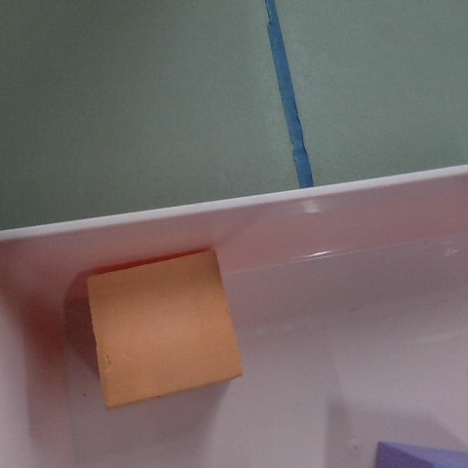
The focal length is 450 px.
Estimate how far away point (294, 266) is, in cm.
28.4
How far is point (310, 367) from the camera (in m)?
0.267
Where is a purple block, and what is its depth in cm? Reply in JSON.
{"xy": [394, 453], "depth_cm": 23.7}
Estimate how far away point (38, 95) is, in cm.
30.6
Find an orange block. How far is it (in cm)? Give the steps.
Pixel: (166, 340)
Endpoints: (97, 343), (229, 313)
Apparent span = sqrt((229 - 97)^2 + (343 - 313)^2) = 135 px
Actual span: about 6.1 cm
Distance from the camera = focal length * actual span / apparent span = 450 * 6.1 / 135 = 20.3 cm
